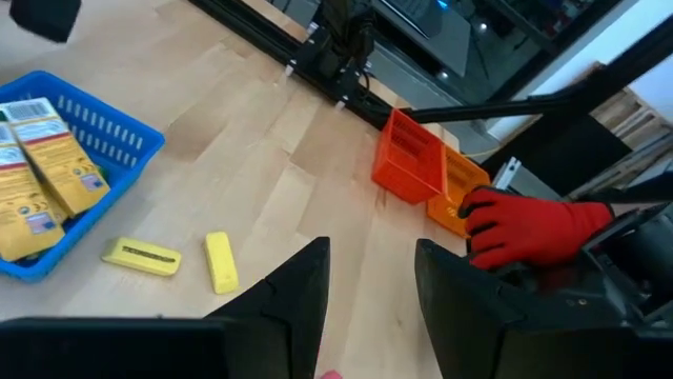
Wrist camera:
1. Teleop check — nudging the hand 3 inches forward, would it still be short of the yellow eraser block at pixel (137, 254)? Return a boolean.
True
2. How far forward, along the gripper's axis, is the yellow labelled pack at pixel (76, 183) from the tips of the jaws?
6.6 inches
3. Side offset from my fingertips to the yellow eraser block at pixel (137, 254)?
Left by 7.3 inches
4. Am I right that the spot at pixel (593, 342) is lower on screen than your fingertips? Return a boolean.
True
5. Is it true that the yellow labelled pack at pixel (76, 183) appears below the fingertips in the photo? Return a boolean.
False
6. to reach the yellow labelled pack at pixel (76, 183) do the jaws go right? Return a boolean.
False
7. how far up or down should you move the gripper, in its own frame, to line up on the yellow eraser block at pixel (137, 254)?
Down by 3.7 inches
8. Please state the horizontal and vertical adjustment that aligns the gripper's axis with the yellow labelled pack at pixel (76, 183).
Left by 9.0 inches and down by 1.3 inches
